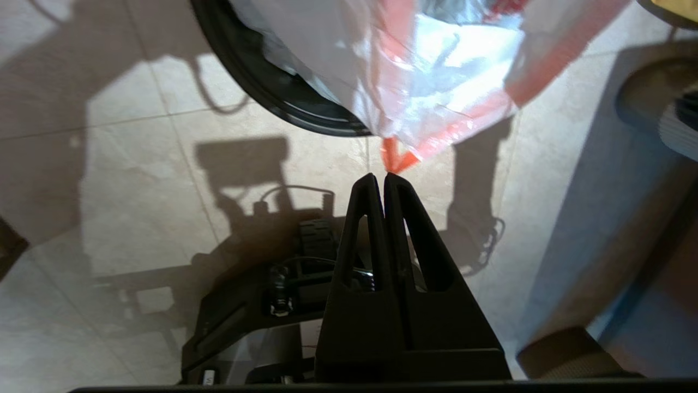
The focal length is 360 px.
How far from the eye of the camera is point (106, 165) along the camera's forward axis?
1.803ft

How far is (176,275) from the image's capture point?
700mm

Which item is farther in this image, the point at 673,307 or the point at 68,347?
the point at 673,307

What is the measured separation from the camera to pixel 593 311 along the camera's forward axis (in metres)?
1.12

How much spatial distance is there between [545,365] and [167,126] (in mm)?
1216

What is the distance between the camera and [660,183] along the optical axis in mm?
836

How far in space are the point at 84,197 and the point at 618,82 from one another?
3.142 ft

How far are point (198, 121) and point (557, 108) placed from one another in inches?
24.97

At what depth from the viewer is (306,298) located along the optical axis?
502 millimetres

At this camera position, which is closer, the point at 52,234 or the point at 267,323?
the point at 267,323

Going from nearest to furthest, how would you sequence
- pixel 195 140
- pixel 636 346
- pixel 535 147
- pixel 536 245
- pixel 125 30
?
pixel 125 30 < pixel 195 140 < pixel 535 147 < pixel 536 245 < pixel 636 346

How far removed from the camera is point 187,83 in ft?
1.66

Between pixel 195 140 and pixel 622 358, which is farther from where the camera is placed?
pixel 622 358

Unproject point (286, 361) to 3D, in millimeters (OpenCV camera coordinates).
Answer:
(-92, 236, 522)

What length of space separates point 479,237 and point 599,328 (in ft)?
2.48

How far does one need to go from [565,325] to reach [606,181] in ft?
1.87

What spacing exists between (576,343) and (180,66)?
51.09 inches

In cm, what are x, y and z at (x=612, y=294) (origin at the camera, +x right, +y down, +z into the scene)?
(81.6, 28.8, 109.0)

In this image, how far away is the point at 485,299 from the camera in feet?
3.18

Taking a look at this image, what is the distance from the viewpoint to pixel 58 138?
51.5 cm

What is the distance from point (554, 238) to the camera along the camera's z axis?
876 mm

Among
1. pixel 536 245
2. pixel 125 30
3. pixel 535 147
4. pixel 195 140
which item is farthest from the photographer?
pixel 536 245

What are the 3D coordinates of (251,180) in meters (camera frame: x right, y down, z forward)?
(-0.169, -0.036, 0.615)
